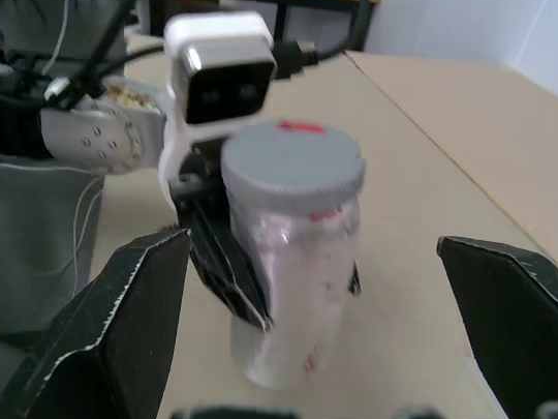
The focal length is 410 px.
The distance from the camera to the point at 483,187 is 44.9 cm.
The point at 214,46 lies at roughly 17.3 cm from the camera.
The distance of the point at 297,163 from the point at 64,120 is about 19.4 cm.
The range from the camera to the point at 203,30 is 17.5 cm.
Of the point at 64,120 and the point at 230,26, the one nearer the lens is the point at 230,26.
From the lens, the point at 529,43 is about 78.6 cm away.
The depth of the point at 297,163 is 14.3 cm.
